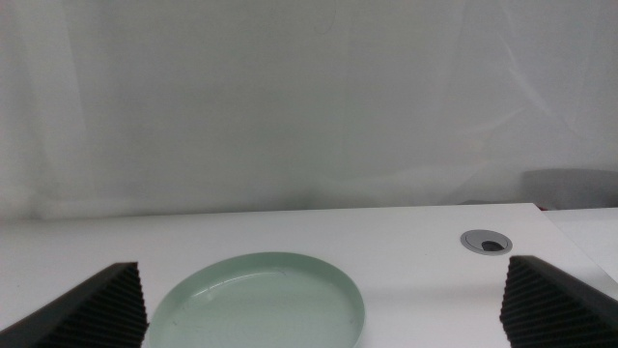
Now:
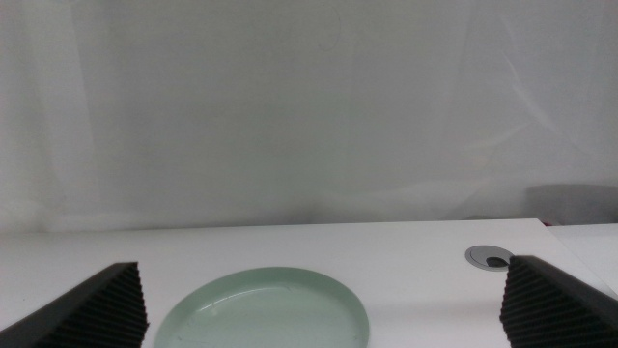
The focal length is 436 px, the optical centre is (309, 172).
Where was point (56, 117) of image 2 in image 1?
[47, 102]
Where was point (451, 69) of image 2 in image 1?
[448, 52]
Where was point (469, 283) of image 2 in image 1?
[465, 267]
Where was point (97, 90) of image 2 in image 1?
[88, 74]
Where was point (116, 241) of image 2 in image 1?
[111, 227]
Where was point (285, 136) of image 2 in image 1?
[280, 121]
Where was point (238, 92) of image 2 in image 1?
[232, 76]
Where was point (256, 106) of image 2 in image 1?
[250, 91]
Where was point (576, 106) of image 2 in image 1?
[574, 90]
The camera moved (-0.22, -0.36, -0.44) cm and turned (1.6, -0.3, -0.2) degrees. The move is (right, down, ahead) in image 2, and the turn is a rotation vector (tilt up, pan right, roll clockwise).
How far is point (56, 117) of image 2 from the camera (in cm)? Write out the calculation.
Match in image 1: (47, 102)
Lens distortion: small
With the camera's turn undone = (47, 102) rotated by (-1.6, 0.3, 0.2) degrees = (51, 114)
Disparity in x = 51 - 56 = -5 px, too small to triangulate
Depth by eye ≈ 56.0 cm
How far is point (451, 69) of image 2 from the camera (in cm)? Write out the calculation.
Match in image 1: (448, 52)
Lens distortion: small
With the camera's turn undone = (448, 52) rotated by (-1.6, 0.3, 0.2) degrees = (450, 65)
Disparity in y = 65 - 69 = -4 px, too small to triangulate
Depth by eye ≈ 56.7 cm
